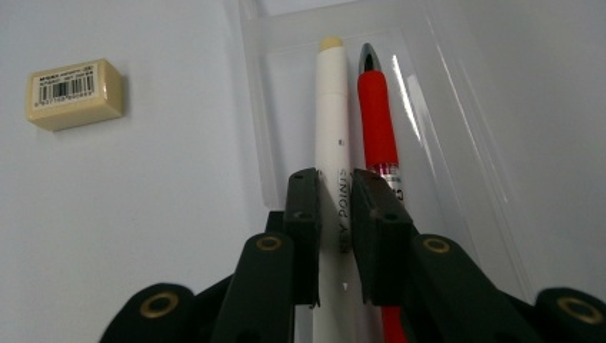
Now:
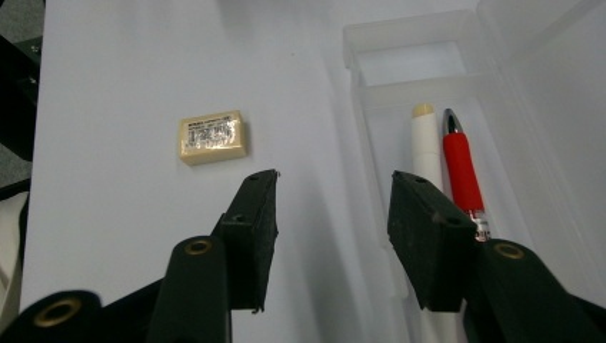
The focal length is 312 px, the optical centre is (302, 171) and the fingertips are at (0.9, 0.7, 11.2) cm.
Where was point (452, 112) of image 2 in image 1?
[371, 46]
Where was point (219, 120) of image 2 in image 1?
[78, 72]
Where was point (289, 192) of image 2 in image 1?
[171, 155]
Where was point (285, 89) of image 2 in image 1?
[172, 32]
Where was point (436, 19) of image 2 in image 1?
out of view
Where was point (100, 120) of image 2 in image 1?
out of view
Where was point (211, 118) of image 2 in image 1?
[68, 69]
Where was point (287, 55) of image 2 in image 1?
out of view
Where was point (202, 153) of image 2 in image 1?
[57, 114]
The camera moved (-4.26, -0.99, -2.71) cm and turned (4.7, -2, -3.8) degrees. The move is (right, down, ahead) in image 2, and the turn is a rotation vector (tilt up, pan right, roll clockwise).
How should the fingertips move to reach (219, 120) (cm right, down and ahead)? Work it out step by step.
In image 1: (78, 72)
Lens distortion: small
Corrected for the turn = (78, 72) rotated by (-4.7, 2, 3.8) degrees = (105, 88)
Parallax in x = 105 - 219 = -114 px
Pixels from centre = 105 - 302 = -197 px
Depth = (focal length * move right - pixels from centre * move ahead) / parallax = (312 * (-4.26) - (-197) * (-2.71)) / (-114) = (-1329.12 - 533.87) / (-114) = -1862.99 / (-114) = 16.3 cm
Right of the camera = (x - centre x) * depth / focal length = (219 - 302) * 16.3 / 312 = -4.3 cm
Down from the camera = (y - centre y) * depth / focal length = (120 - 171) * 16.3 / 312 = -2.7 cm
Offset = (right, down, depth) - fingertips = (-4.3, -2.7, 16.3) - (0.9, 0.7, 11.2) = (-5.2, -3.4, 5.1) cm
Between the fingers? no
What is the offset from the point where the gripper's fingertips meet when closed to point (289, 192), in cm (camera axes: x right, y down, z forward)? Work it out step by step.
In image 1: (171, 155)
Lens distortion: small
Corrected for the turn = (171, 155) rotated by (-4.7, 2, 3.8) degrees = (184, 172)
Parallax in x = 184 - 289 = -105 px
Pixels from centre = 184 - 302 = -118 px
Depth = (focal length * move right - pixels from centre * move ahead) / parallax = (312 * (-4.26) - (-118) * (-2.71)) / (-105) = (-1329.12 - 319.78) / (-105) = -1648.9 / (-105) = 15.7 cm
Right of the camera = (x - centre x) * depth / focal length = (289 - 302) * 15.7 / 312 = -0.7 cm
Down from the camera = (y - centre y) * depth / focal length = (192 - 171) * 15.7 / 312 = 1.1 cm
Offset = (right, down, depth) - fingertips = (-0.7, 1.1, 15.7) - (0.9, 0.7, 11.2) = (-1.6, 0.4, 4.5) cm
Between the fingers? no
